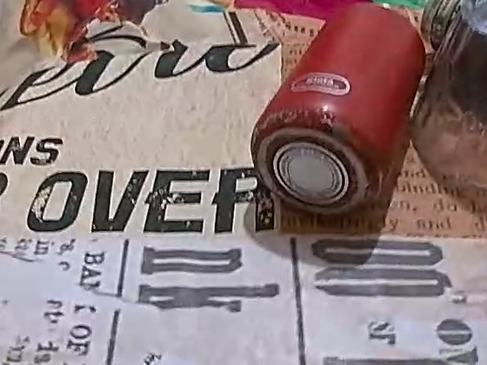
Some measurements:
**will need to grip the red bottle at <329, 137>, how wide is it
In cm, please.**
Just about 5.5 cm.

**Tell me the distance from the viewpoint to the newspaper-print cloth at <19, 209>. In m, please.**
It's about 0.246 m away.

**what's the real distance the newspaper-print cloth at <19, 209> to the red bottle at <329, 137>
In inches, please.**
Straight line: 6.2 in.

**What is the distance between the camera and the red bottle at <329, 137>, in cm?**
It's roughly 20.1 cm from the lens.

